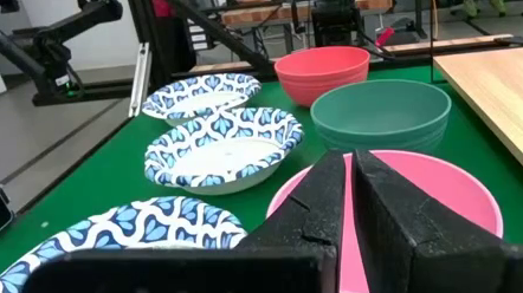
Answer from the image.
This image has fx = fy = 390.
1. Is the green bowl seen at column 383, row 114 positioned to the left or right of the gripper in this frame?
That's right.
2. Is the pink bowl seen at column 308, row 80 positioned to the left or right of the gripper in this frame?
That's left.
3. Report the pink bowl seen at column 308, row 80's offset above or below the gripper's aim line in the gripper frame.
The gripper's vertical error to the pink bowl seen at column 308, row 80, expressed in its own frame, is 10.0 centimetres down.
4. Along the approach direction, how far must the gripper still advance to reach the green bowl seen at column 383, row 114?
It's 35.9 centimetres.
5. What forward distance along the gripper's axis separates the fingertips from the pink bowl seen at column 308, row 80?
43.0 centimetres from the fingertips.
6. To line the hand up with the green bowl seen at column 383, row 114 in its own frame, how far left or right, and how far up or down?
Go 7.2 centimetres to the right and 12.2 centimetres down.
